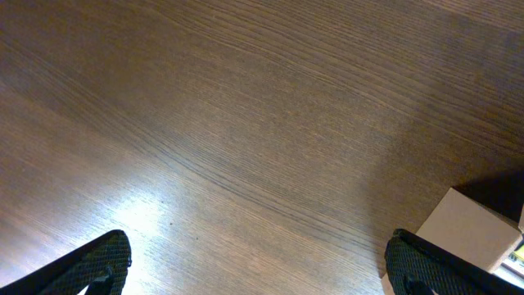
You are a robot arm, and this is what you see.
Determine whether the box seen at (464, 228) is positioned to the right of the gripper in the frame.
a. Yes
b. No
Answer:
a. Yes
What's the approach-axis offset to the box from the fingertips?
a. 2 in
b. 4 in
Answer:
b. 4 in
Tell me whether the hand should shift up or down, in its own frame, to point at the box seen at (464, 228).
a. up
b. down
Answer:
b. down
